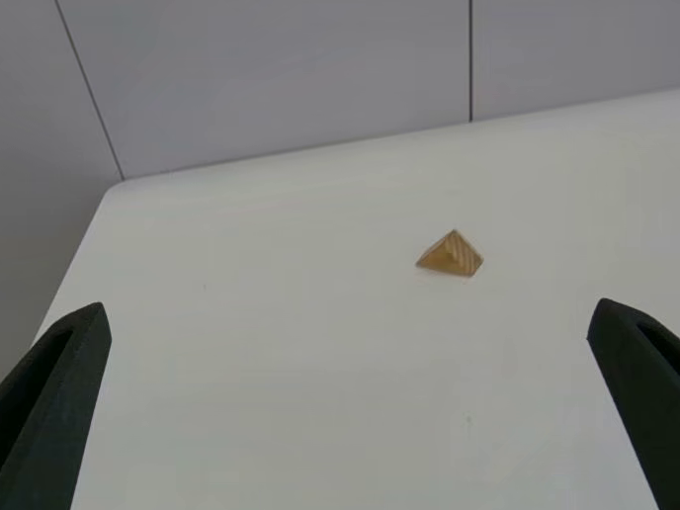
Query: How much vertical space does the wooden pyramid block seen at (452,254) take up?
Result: 2.0cm
